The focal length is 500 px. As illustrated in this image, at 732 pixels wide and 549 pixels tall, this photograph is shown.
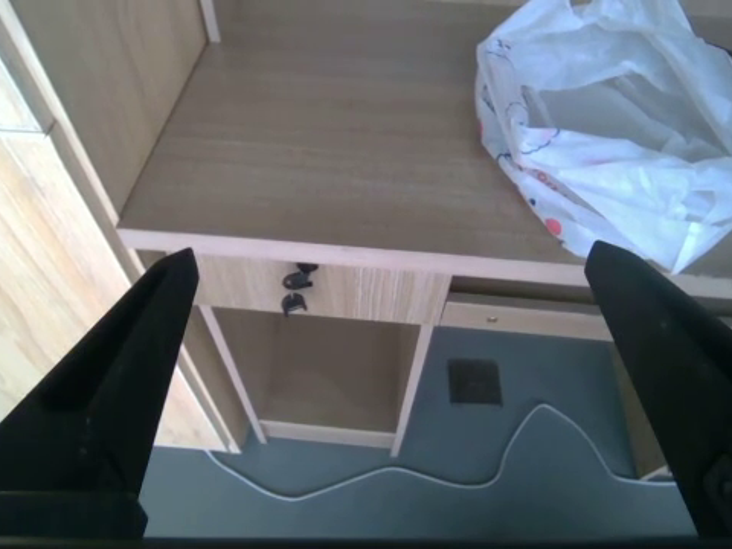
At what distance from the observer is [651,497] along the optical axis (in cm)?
102.4

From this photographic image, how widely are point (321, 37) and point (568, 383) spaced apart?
0.905 metres

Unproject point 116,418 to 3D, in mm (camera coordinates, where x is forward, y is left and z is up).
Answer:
(86, 43, -25)

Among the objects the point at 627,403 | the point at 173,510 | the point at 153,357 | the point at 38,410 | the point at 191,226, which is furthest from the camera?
the point at 627,403

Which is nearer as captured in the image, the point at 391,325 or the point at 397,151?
the point at 397,151

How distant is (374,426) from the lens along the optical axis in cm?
96.1

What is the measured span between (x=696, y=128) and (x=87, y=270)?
26.12 inches

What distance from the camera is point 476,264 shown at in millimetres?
469

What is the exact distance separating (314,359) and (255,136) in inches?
22.75

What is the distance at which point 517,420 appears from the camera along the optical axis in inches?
43.68

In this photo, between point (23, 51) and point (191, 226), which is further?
point (191, 226)

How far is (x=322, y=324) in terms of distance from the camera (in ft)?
3.544

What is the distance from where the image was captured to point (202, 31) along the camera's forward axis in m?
0.639

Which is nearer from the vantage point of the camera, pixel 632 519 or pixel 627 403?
pixel 632 519

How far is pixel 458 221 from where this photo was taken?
48.9 cm

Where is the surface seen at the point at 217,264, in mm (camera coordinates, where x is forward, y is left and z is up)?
(511, 151, 9)

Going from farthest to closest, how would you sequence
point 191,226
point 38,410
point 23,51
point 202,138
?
1. point 202,138
2. point 191,226
3. point 23,51
4. point 38,410

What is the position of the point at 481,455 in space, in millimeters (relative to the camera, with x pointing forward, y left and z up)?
(1064, -240, -380)

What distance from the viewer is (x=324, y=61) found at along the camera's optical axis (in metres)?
0.647

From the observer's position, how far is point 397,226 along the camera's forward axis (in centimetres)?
48.2

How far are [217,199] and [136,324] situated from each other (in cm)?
41.8

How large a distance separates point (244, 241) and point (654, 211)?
350 millimetres

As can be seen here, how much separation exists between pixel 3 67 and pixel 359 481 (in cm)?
91.5
